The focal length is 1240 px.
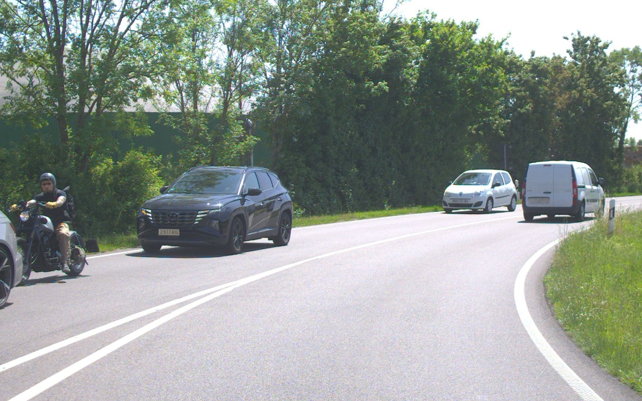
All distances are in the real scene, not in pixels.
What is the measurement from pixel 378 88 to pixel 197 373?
33026 millimetres

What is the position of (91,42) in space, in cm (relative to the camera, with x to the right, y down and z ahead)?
(-523, -358, 2818)

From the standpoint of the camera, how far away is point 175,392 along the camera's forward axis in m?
8.65

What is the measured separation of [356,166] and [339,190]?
2011 millimetres

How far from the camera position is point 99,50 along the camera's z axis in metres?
28.6

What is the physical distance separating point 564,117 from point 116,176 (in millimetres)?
34499

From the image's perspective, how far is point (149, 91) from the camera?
2966 cm

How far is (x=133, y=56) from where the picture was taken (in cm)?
2902

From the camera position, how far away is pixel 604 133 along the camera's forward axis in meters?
63.7

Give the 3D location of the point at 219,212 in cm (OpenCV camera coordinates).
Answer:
(-182, 21, 2218)

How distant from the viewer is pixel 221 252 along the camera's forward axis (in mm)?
22475

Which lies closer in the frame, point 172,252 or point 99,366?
point 99,366

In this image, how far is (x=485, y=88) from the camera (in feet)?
166

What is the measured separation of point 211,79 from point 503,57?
16.7 m

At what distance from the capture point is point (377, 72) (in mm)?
43693

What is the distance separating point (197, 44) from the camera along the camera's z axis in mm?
31057

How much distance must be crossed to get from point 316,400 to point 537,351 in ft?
9.64

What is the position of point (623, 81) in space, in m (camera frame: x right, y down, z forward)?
(15.50, -6.07, 63.41)

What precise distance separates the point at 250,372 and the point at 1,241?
500cm

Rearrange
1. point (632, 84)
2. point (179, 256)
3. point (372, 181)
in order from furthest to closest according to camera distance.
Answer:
1. point (632, 84)
2. point (372, 181)
3. point (179, 256)

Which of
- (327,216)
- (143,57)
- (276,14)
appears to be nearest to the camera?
(143,57)

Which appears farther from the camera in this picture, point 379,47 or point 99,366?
point 379,47

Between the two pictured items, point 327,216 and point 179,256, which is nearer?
point 179,256
